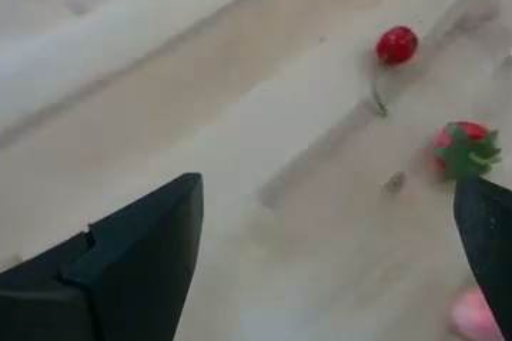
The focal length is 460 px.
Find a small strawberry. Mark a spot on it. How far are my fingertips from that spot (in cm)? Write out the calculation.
Where the fingertips would meet: pixel (332, 194), depth: about 11.0 cm
Small strawberry: pixel (467, 143), depth: about 25.5 cm
Ahead = object depth - fingertip depth = 25.5 - 11.0 = 14.5 cm
Right of the fingertips: about 8.8 cm
Down from the fingertips: about -0.3 cm
Distance = sqrt(ahead^2 + right^2 + down^2) = sqrt(14.5^2 + 8.8^2 + (-0.3)^2) = 17.0 cm
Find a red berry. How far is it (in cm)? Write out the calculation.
Pixel: (397, 43)
Edge pixels: (381, 61), (411, 31)
Apparent size = sqrt((411 - 381)^2 + (61 - 31)^2) = 42 px
Actual size: about 2.6 cm
Depth = focal length * actual size / apparent size = 460 * 2.6 / 42 = 28.5 cm
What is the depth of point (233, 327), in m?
0.204
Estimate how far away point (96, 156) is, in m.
0.218
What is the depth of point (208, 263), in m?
0.213
